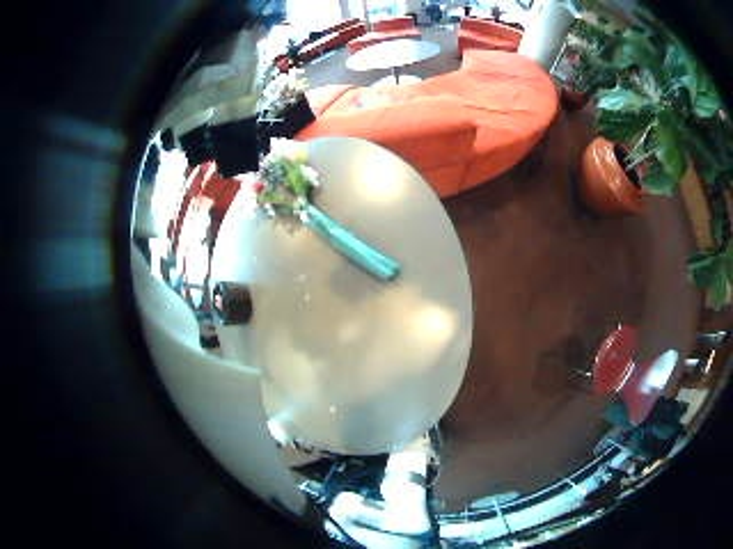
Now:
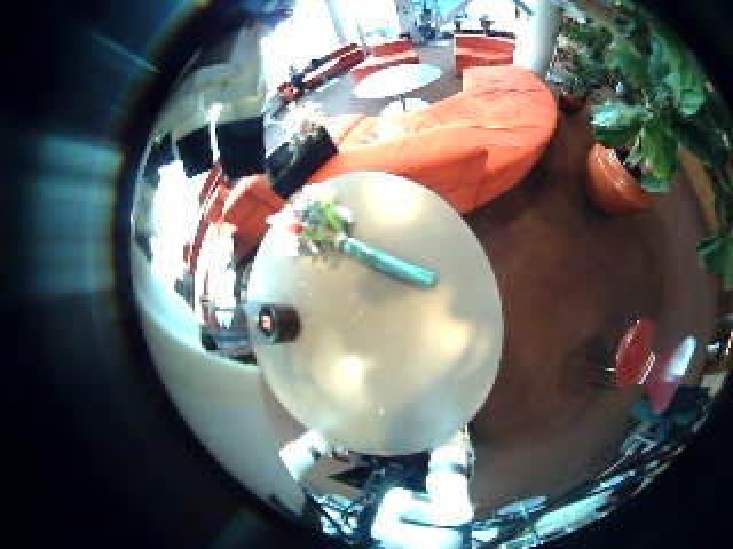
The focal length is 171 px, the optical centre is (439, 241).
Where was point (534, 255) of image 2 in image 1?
[518, 247]
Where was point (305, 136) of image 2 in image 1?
[284, 102]
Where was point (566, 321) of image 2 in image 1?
[545, 318]
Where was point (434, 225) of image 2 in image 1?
[401, 201]
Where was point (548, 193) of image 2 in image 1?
[538, 185]
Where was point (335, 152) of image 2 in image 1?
[313, 118]
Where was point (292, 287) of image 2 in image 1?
[248, 261]
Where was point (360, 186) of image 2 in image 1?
[324, 152]
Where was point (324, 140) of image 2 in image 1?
[302, 106]
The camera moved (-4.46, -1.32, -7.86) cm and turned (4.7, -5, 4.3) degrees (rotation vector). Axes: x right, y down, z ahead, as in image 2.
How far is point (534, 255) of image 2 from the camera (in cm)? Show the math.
Same point in image 1: (518, 247)
Lens distortion: too large to triangulate
Depth ≈ 115.2 cm
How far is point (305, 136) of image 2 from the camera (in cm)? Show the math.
Same point in image 1: (284, 102)
Lens distortion: too large to triangulate
Depth ≈ 69.3 cm
